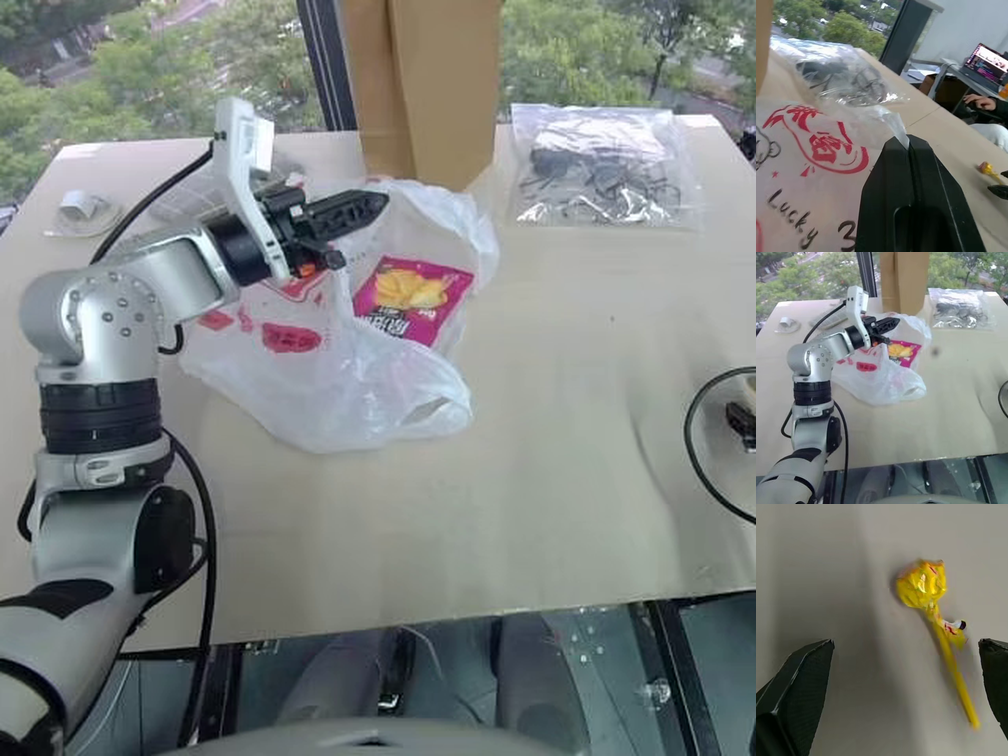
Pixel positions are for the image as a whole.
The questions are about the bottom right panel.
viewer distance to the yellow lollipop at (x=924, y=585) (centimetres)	10.2
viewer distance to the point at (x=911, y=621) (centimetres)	11.4
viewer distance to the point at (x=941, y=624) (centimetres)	10.9
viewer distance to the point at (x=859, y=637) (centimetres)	10.7
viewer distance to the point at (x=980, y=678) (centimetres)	10.9
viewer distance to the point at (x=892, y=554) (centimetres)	12.1
